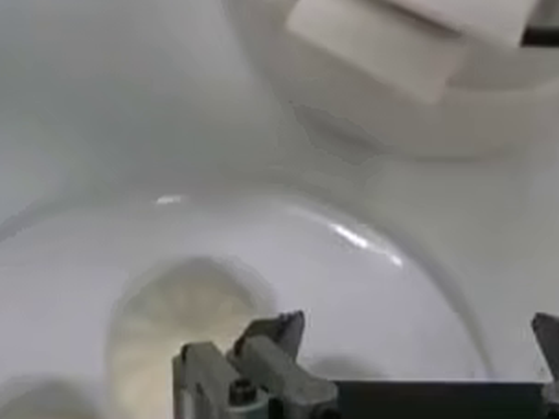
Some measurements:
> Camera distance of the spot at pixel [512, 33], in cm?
22.2 centimetres.
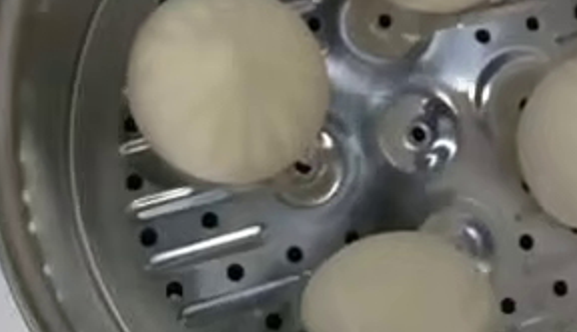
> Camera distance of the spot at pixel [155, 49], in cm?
23.6 centimetres.
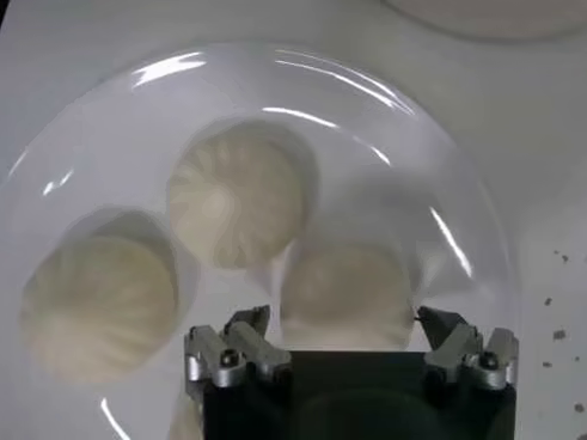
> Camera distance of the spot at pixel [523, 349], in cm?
24.2 centimetres.
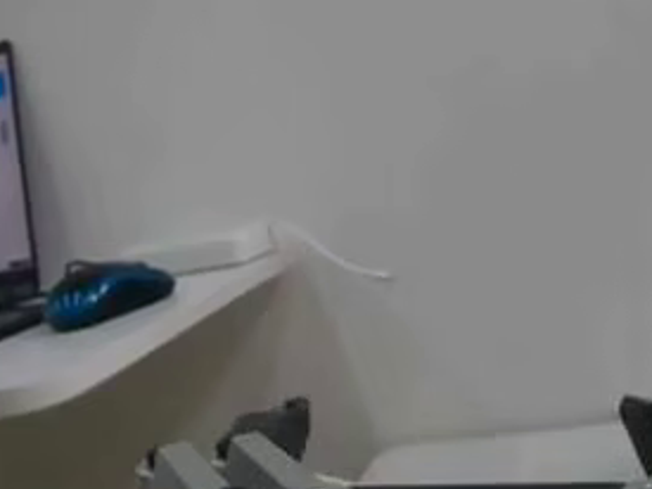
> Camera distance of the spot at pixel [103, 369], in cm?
45.9 centimetres.
